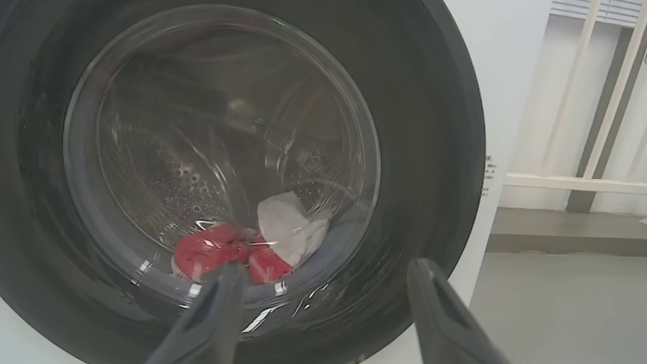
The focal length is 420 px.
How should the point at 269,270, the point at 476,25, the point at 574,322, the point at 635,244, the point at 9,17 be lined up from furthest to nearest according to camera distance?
the point at 635,244
the point at 574,322
the point at 269,270
the point at 476,25
the point at 9,17

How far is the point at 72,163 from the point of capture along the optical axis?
0.41 m

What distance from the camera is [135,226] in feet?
1.57

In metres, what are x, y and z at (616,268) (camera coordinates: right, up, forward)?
(0.999, -0.292, 1.380)

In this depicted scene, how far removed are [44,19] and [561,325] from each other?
3.899ft

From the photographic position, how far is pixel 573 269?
134.4cm

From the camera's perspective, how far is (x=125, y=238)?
454mm

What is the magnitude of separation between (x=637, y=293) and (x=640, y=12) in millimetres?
889

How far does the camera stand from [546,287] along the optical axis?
4.004 feet

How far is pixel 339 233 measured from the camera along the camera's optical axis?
486mm

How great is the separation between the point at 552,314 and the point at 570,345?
0.441ft

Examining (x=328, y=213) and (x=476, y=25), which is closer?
(x=476, y=25)

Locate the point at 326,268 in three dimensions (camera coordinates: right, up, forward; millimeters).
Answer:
(4, -100, 473)

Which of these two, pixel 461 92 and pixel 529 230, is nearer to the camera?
pixel 461 92

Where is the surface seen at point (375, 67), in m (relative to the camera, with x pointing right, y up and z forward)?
(0.045, 0.097, 0.376)

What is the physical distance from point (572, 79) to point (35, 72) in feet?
5.18

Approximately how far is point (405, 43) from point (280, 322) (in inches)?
11.87

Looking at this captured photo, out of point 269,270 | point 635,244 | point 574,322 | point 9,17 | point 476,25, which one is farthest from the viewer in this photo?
point 635,244

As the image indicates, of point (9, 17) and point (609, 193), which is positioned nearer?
point (9, 17)

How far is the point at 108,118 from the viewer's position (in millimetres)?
430

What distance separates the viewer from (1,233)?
1.204 ft

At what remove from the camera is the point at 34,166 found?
0.38 m

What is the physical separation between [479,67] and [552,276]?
1120mm
